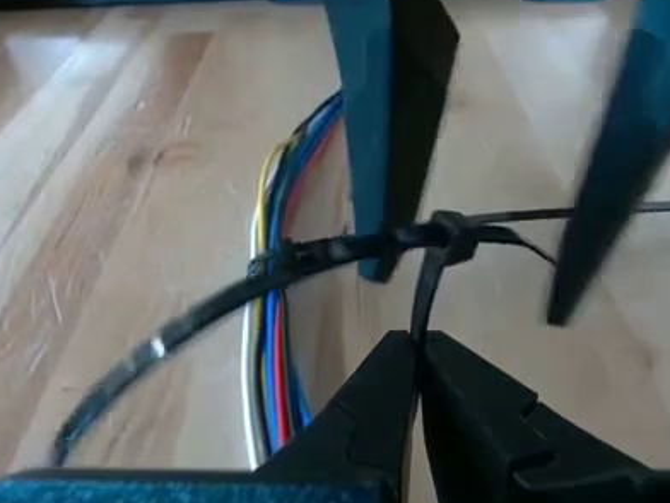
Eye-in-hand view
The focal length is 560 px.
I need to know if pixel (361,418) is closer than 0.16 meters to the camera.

Yes.

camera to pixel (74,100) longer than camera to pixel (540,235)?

Yes.

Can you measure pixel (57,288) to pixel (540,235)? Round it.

About 0.18 meters apart.

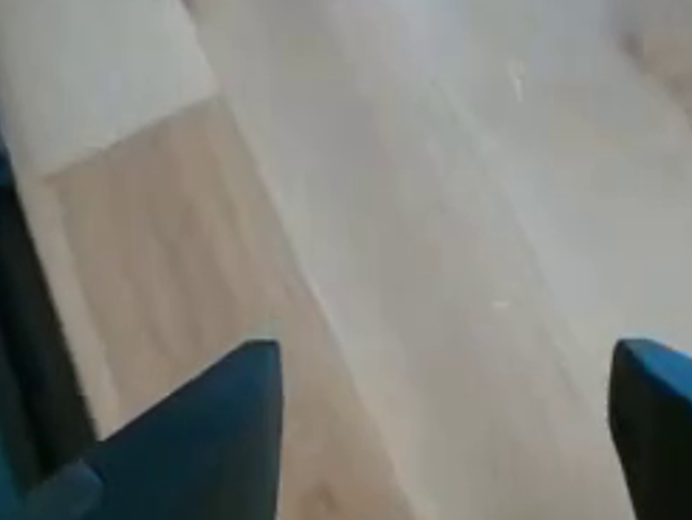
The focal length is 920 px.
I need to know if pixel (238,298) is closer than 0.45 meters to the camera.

Yes.

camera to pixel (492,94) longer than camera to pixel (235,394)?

Yes.

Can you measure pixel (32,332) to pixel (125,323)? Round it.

About 0.02 meters apart.

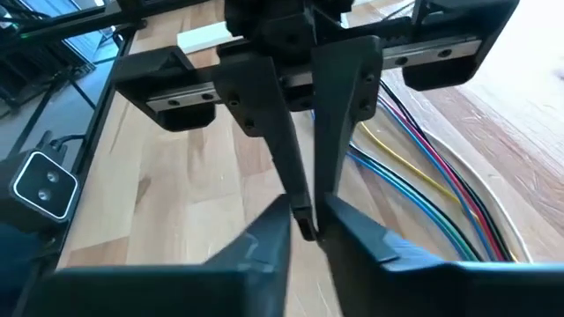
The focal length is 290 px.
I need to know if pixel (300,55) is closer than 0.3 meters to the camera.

Yes.

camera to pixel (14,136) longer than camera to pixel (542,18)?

Yes.

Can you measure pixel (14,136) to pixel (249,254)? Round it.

About 2.40 meters apart.

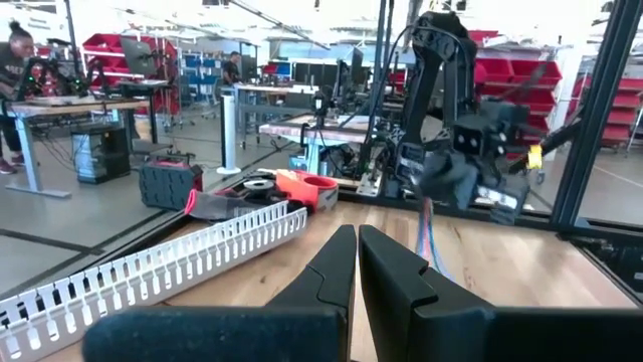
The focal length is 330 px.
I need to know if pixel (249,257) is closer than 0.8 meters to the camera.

Yes.

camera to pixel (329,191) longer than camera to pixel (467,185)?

Yes.

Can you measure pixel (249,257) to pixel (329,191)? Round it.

About 0.27 meters apart.

